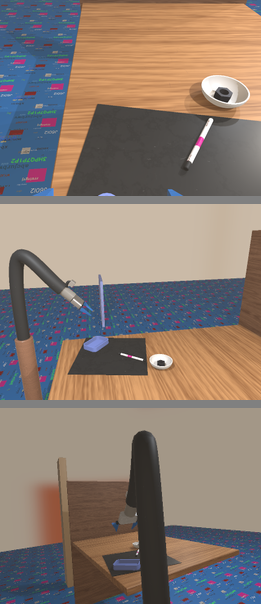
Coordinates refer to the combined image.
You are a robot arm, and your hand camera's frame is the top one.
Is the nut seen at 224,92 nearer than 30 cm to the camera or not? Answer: No
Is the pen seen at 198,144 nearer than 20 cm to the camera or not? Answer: No
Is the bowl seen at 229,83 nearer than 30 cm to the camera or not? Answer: No
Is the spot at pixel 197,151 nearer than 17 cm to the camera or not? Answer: No
